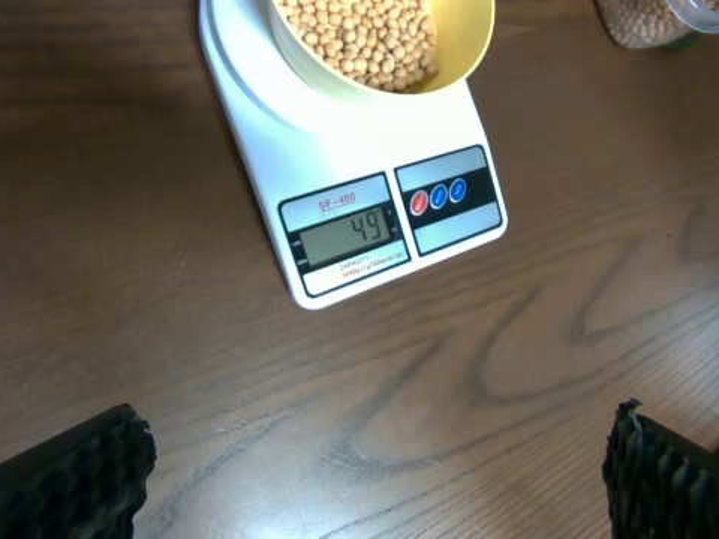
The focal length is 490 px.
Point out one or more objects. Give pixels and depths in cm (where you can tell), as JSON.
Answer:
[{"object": "white scale", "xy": [247, 123], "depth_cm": 26.4}, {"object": "clear tub", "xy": [718, 18]}]

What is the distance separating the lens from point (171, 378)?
25.8cm

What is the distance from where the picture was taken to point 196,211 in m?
0.271

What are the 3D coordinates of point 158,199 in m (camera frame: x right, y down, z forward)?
(-0.107, -0.037, 0.265)

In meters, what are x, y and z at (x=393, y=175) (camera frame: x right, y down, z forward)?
(0.021, -0.056, 0.291)

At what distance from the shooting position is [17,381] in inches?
9.27

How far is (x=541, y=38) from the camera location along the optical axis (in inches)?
14.67

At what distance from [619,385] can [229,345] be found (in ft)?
0.946

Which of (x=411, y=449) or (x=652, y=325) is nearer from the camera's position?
(x=411, y=449)

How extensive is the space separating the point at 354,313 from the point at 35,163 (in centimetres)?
18.3

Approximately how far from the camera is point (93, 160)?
0.257m

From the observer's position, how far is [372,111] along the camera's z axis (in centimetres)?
28.4

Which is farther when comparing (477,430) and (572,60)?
(572,60)

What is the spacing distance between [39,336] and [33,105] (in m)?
0.115

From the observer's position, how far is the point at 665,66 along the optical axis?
420 millimetres

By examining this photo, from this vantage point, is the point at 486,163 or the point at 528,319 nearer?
the point at 486,163

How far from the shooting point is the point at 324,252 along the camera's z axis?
274mm

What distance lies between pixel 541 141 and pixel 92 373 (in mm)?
328
